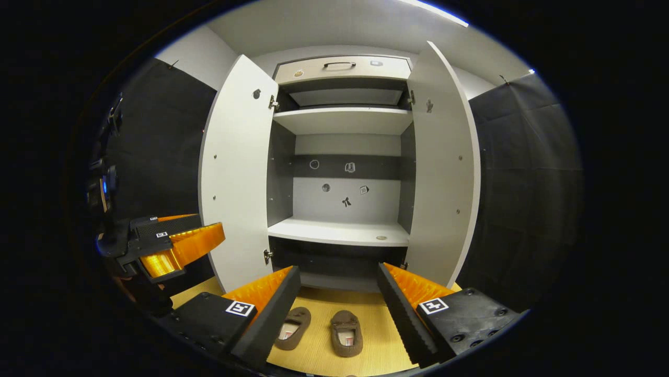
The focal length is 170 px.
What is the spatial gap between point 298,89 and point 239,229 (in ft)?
2.063

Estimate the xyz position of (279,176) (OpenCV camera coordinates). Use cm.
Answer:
(-22.5, -7.4, 63.9)

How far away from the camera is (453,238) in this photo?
21.1 centimetres

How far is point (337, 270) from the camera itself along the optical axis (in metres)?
0.600

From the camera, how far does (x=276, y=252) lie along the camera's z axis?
1.919ft

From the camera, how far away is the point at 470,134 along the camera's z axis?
0.549 ft

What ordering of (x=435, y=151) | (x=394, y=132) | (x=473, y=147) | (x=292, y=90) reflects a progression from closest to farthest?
(x=473, y=147)
(x=435, y=151)
(x=292, y=90)
(x=394, y=132)

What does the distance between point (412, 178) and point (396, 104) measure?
1.481ft

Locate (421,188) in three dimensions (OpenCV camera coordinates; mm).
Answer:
(222, -13, 393)

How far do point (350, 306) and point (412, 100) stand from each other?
0.847 metres

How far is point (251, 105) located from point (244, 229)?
40.4cm

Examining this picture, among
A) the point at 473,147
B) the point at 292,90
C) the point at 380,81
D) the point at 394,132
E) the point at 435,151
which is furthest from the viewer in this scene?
the point at 394,132

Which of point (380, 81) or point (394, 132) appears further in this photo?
point (394, 132)

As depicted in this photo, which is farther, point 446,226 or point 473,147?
point 446,226

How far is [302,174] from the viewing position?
2.536ft

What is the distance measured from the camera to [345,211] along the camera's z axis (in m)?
0.752

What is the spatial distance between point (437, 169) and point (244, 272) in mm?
570

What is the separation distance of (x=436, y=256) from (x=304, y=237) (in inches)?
14.86

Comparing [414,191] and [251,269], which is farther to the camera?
[414,191]

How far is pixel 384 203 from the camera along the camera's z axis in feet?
2.376

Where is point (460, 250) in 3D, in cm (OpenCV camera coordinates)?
(18.6, 9.7, 18.3)

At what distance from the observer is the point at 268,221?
1.804 feet

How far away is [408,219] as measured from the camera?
0.550 meters
